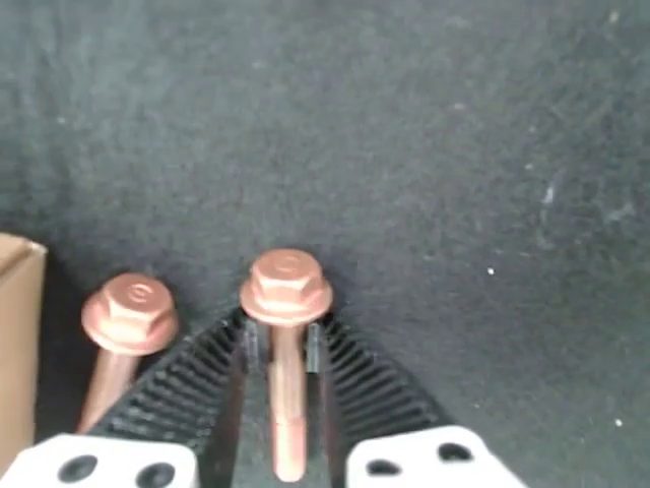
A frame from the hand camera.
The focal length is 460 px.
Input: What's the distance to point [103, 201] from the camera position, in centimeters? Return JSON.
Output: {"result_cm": 10.7}
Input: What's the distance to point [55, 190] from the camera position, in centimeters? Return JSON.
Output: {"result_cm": 10.6}
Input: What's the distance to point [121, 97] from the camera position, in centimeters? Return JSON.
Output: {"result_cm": 9.7}
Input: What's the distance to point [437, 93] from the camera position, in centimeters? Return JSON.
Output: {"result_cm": 9.6}
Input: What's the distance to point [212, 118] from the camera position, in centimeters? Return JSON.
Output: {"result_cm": 9.8}
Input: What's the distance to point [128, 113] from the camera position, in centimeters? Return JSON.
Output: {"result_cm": 9.8}
